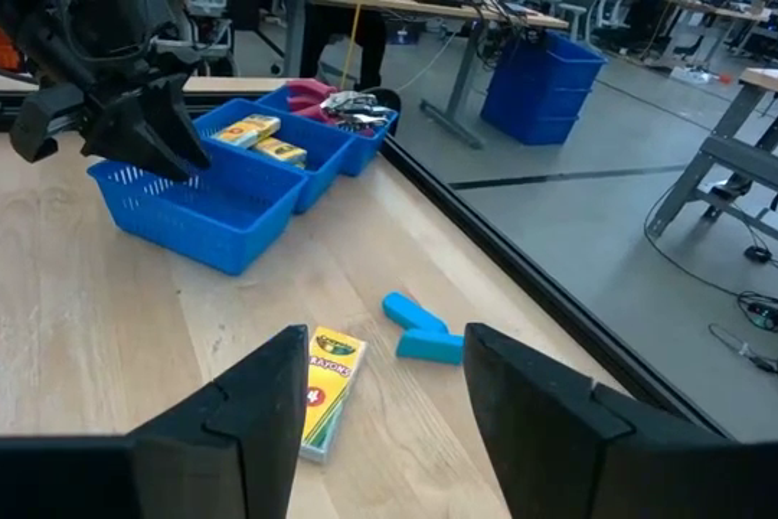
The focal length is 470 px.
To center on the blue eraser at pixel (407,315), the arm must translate right.
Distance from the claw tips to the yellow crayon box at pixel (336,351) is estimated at 22 cm.
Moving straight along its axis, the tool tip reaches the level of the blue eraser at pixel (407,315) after 24 cm.
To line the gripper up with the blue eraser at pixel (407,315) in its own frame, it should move 4 cm right and 11 cm down.
